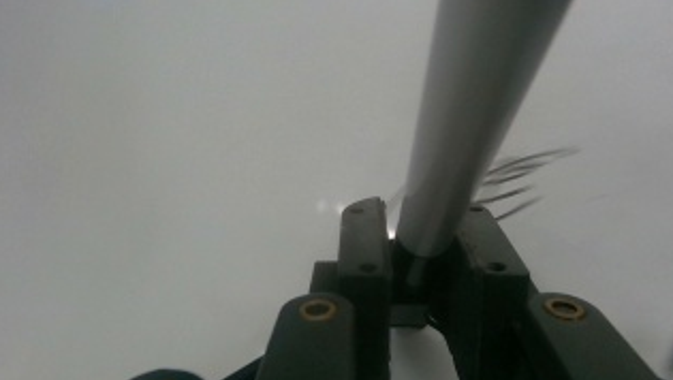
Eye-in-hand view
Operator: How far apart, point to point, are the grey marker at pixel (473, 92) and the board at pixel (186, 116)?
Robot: I'd say 6.1 inches.
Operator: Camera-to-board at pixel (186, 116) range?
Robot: The board at pixel (186, 116) sits about 7.3 inches away.
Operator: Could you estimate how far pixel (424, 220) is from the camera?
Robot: Looks like 3.1 inches.
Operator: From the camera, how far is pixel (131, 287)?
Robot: About 6.3 inches from the camera.
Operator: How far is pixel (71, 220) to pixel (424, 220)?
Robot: About 6.3 inches, straight-line.
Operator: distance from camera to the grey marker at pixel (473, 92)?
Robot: About 2.0 inches.
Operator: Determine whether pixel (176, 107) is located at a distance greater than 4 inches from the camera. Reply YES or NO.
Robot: YES
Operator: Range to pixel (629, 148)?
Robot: Looks like 4.4 inches.
